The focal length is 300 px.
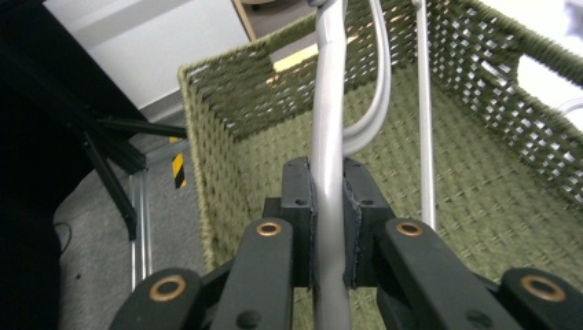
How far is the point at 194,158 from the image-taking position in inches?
8.53

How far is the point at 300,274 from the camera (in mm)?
81

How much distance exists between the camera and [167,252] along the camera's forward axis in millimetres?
1044

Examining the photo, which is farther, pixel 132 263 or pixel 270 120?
pixel 132 263

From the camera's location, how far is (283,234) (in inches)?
2.77

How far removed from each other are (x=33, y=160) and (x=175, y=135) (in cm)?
47.9

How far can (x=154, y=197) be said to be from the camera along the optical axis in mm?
1204

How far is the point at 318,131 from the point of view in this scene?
3.94 inches

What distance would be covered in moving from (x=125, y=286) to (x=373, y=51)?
3.556 feet

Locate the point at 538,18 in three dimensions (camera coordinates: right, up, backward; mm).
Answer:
(301, 179, -362)

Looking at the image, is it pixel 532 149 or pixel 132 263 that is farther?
pixel 132 263

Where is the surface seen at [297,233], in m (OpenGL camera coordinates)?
(0.002, -0.018, -0.080)

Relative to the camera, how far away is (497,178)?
26.2 centimetres

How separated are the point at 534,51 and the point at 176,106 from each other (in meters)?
1.450

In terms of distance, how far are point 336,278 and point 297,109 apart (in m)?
0.297

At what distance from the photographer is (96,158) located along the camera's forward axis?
1.096 metres

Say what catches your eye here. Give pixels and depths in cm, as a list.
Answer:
- bar (329, 138): 9.7 cm

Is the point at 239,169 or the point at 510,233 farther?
the point at 239,169
